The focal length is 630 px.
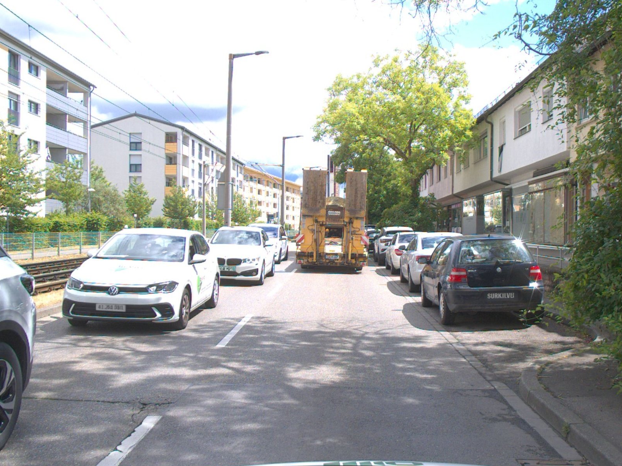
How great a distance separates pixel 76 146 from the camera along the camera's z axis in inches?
2159

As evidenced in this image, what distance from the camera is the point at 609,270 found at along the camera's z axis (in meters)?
5.45

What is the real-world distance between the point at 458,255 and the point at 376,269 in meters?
14.6

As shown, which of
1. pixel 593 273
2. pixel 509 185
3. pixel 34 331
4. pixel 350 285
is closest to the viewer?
pixel 34 331

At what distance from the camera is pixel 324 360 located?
755cm

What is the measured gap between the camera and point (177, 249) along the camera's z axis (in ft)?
35.6

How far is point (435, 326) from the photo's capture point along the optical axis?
1032 cm

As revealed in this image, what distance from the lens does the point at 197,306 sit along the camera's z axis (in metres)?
10.3

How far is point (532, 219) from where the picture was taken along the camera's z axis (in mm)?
25924

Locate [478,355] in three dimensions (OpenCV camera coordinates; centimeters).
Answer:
(218, 151, 806)

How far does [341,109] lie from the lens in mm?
33715

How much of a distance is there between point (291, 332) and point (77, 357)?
3.21m

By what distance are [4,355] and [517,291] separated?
7.77m

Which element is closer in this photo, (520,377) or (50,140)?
(520,377)

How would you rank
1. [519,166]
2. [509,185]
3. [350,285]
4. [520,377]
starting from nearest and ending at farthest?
[520,377], [350,285], [519,166], [509,185]

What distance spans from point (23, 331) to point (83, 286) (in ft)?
15.7

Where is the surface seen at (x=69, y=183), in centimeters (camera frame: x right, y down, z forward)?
(-1681, -332, 4455)

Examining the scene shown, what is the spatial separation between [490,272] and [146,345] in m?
5.35

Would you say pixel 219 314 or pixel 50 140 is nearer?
pixel 219 314

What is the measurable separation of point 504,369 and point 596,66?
3525 millimetres

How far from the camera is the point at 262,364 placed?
7.20 meters

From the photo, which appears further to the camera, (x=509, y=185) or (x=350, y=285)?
(x=509, y=185)

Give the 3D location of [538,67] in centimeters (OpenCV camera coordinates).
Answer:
(212, -147, 577)
